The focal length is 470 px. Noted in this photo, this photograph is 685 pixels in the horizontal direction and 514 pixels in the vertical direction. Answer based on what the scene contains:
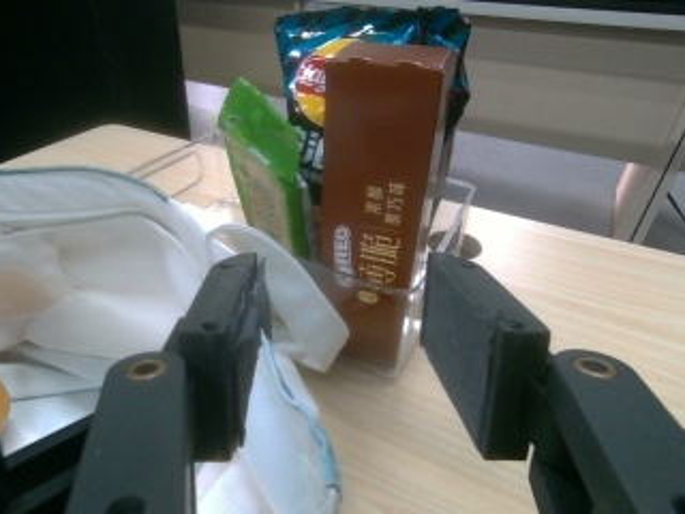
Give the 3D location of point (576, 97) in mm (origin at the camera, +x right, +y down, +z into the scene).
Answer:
(656, -450, 1374)

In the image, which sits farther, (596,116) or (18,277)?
(596,116)

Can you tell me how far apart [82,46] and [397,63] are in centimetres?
145.0

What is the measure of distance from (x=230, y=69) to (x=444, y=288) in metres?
1.91

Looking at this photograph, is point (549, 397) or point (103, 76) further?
point (103, 76)

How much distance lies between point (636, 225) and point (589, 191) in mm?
504

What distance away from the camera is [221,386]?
7.1cm

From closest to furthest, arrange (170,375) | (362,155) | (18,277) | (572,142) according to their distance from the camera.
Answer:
1. (170,375)
2. (362,155)
3. (18,277)
4. (572,142)

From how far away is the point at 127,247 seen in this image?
10.98 inches

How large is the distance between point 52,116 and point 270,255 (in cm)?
140.8

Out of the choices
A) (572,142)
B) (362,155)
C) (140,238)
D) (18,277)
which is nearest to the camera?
(362,155)

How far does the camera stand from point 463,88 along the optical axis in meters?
0.28

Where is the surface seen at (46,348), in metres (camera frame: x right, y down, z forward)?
(-0.192, 0.059, 0.284)

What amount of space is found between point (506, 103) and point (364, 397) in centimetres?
137.6

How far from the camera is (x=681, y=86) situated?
4.144 ft

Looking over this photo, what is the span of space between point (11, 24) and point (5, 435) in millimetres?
1289

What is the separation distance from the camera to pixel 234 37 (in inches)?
67.06

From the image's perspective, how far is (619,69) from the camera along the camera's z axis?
4.258 ft

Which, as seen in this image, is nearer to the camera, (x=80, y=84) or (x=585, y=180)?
(x=80, y=84)

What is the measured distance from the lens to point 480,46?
55.52 inches

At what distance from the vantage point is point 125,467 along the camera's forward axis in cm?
4.8

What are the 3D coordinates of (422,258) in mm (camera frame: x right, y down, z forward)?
(47, 1, 282)

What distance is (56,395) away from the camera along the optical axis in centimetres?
26.9
